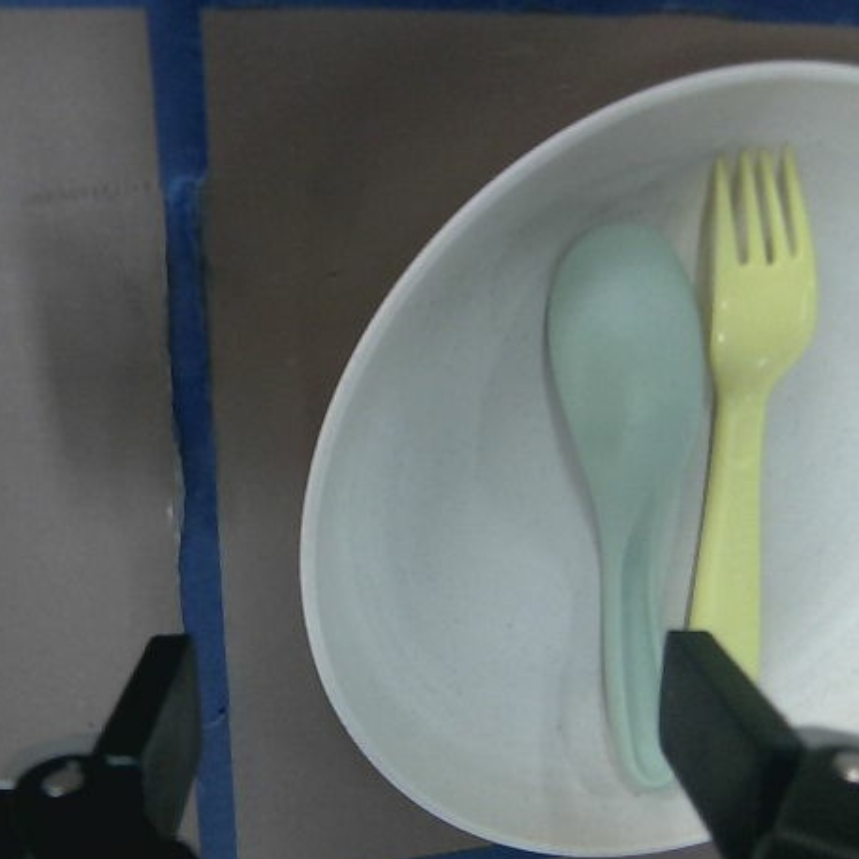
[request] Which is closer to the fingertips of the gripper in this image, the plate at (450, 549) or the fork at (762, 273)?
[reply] plate
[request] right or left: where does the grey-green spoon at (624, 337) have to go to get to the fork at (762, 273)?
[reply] right
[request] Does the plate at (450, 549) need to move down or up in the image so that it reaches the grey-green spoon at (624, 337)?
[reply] up
